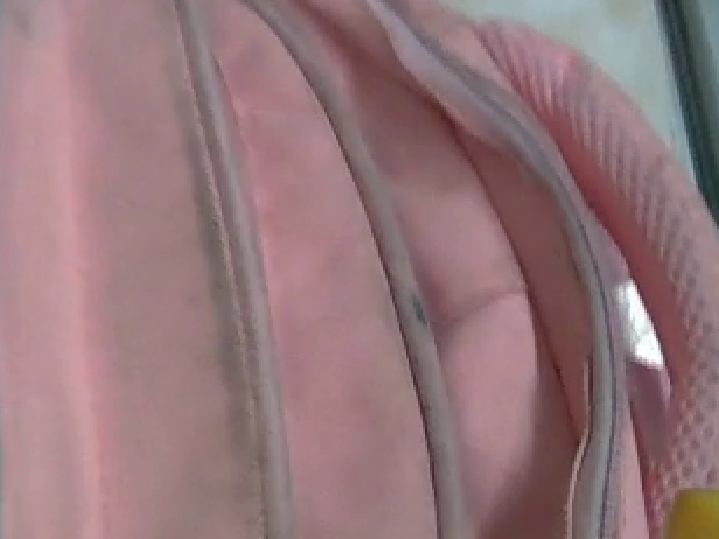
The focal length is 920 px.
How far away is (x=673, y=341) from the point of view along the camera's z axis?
20.1cm

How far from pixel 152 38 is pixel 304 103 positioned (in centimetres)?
4.0

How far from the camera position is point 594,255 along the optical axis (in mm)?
208

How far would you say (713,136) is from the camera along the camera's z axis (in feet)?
0.945

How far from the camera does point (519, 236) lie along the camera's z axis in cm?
22.2

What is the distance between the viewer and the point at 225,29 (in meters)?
0.226

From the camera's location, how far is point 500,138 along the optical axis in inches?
8.55

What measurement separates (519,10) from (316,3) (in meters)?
0.096

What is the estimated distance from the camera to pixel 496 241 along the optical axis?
22.5 cm

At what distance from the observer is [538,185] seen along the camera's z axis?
0.705ft

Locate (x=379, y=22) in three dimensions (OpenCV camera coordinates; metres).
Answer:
(0.005, -0.062, 0.227)

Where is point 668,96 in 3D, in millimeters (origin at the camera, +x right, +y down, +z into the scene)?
(96, -54, 291)

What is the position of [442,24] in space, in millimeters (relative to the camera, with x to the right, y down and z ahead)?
(21, -62, 229)

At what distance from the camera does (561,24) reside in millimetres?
301
